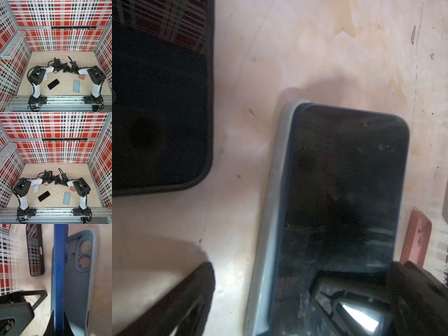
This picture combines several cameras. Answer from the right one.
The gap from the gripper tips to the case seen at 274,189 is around 1.9 inches.
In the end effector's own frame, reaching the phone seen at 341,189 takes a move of 1.0 inches to the right, 1.0 inches up and 1.4 inches forward.
